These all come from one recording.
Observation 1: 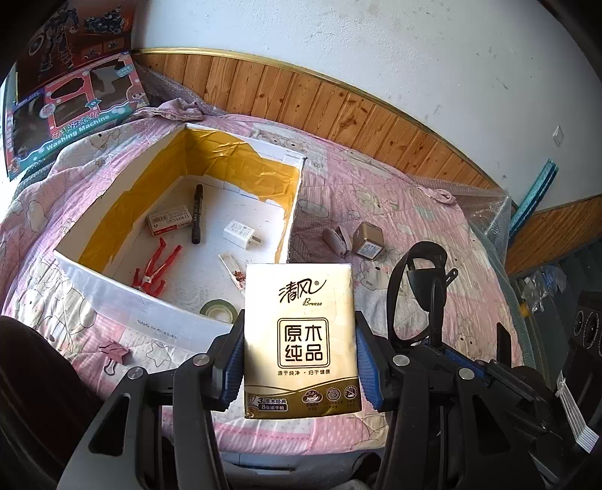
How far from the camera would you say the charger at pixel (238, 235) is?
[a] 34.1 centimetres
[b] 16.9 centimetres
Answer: a
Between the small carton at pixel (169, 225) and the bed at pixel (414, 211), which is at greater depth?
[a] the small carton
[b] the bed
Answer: b
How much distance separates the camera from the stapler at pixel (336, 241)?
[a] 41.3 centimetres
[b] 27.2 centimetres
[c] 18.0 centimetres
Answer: a
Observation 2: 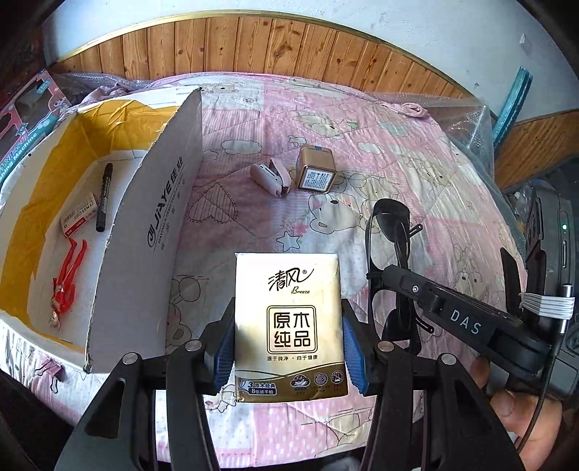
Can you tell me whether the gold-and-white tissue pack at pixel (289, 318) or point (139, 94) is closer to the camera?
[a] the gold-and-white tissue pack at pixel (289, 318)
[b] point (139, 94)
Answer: a
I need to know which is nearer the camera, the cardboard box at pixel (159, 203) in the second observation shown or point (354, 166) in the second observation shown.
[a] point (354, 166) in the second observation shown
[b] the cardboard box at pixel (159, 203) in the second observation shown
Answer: b
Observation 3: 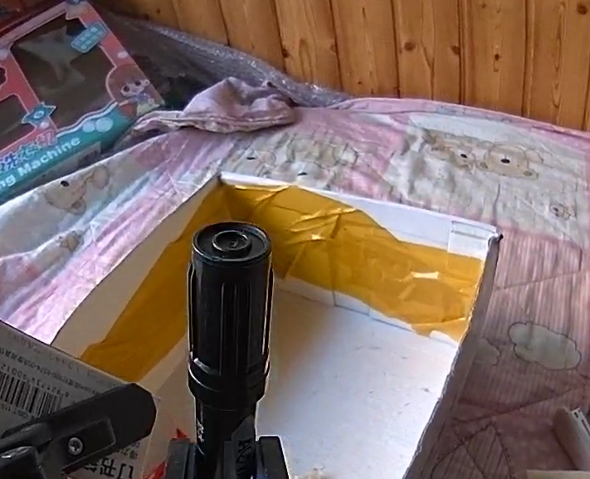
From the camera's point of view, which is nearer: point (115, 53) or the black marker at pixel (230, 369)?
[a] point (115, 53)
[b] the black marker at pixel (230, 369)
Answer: b
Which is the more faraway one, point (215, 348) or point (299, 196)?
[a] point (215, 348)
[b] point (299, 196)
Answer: b
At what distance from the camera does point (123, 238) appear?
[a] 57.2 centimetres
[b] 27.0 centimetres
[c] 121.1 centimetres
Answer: a
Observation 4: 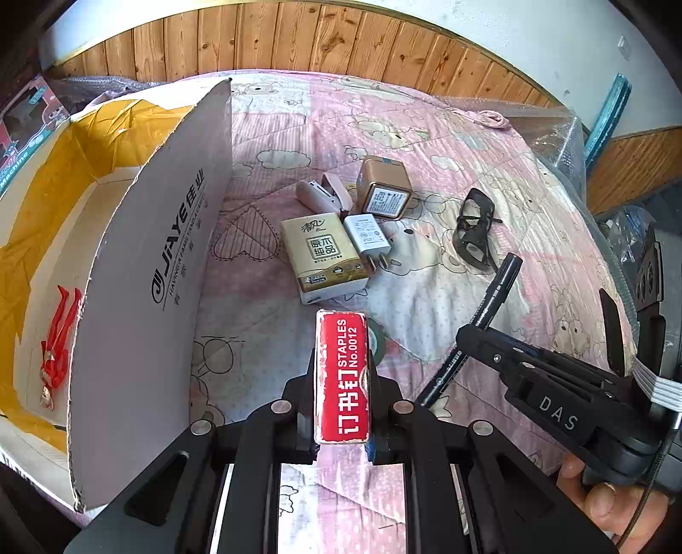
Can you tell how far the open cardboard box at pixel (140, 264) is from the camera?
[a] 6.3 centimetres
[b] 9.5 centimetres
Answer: b
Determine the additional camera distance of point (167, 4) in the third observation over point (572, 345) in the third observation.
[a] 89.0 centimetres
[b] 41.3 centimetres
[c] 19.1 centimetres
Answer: b
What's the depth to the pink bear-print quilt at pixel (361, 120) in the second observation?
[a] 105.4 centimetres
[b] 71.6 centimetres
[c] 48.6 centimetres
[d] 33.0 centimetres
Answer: c
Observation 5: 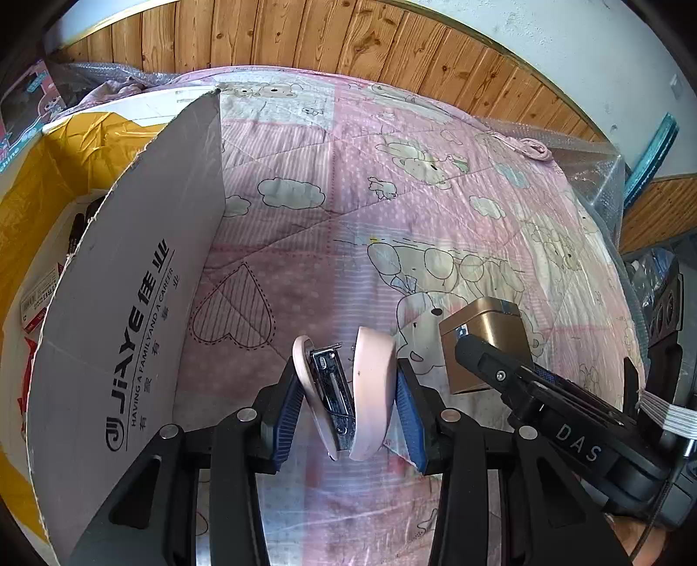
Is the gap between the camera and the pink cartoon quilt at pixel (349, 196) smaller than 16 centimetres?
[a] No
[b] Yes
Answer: a
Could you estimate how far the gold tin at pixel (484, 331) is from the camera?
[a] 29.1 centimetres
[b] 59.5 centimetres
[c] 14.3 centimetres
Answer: c
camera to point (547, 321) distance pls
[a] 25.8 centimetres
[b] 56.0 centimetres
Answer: a
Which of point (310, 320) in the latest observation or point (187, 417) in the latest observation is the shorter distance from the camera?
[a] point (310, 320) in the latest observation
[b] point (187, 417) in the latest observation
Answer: b
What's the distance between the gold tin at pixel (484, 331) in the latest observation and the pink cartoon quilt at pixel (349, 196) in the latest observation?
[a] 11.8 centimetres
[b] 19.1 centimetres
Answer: b
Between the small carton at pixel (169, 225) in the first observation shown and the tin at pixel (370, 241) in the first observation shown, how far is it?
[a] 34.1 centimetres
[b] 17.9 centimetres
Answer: a
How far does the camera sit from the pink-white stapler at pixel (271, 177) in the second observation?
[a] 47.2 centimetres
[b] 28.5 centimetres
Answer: b
